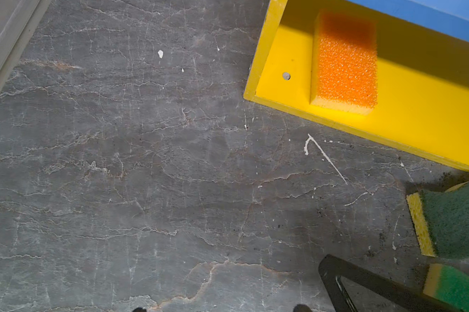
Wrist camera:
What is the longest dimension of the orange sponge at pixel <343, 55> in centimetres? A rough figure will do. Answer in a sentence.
I make the orange sponge at pixel <343, 55> about 11 centimetres.

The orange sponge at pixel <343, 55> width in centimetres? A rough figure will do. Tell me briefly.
Looks like 7 centimetres.

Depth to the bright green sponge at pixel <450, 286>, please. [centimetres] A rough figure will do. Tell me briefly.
24 centimetres or so.

